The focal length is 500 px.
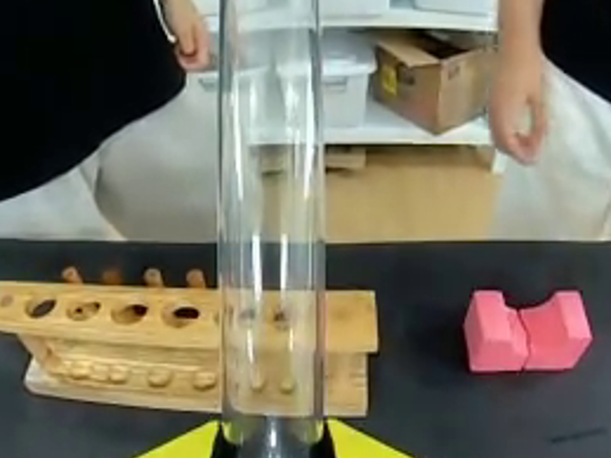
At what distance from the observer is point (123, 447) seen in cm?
28.5

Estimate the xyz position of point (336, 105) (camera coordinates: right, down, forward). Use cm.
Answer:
(9.9, -39.8, 156.9)

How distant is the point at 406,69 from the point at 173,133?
1135 millimetres

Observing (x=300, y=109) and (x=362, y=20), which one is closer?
(x=300, y=109)

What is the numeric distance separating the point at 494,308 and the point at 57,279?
0.347 meters

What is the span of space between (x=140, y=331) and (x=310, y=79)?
19.2 cm

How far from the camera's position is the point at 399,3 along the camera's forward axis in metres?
1.356

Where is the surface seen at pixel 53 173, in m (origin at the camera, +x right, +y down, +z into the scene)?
(-0.269, -0.061, 0.485)

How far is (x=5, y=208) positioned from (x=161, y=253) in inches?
8.54

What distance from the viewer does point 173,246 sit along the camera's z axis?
419mm

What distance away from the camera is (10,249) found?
0.420 metres

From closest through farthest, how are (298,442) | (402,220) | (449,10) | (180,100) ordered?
(298,442), (180,100), (449,10), (402,220)

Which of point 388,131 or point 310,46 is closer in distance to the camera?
point 310,46

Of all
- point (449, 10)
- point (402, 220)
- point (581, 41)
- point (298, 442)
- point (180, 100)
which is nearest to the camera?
point (298, 442)

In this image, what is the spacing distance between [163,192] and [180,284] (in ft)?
0.795

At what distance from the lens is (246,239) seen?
99mm

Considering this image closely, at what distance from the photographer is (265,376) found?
3.74 inches

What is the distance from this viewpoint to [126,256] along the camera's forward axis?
16.22 inches

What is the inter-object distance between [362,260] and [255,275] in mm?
307

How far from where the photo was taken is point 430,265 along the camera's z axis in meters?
0.394

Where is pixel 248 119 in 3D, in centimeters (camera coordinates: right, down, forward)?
(-1.2, -2.3, 10.2)

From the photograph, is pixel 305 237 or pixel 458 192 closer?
pixel 305 237

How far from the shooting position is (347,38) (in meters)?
1.589
